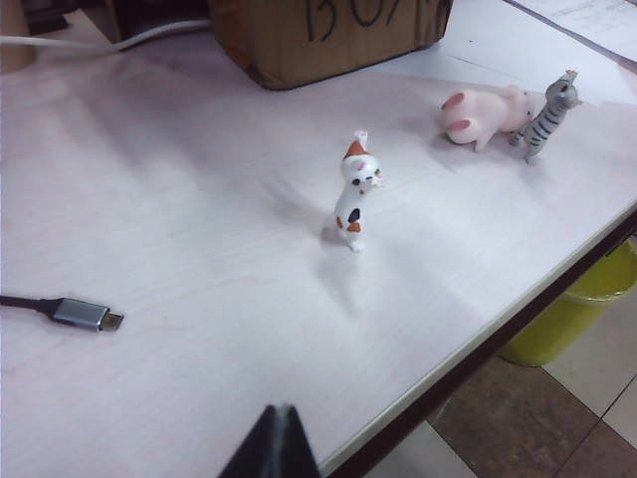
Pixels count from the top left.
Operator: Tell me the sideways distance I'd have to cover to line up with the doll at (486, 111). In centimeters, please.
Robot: right 11.2 centimeters
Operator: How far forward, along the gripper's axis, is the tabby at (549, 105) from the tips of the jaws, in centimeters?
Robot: 21.5 centimeters
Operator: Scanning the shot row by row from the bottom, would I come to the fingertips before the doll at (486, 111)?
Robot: yes
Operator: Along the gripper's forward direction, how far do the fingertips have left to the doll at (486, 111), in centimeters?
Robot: 23.9 centimeters
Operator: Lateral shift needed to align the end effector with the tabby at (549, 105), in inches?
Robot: right 5.6 inches
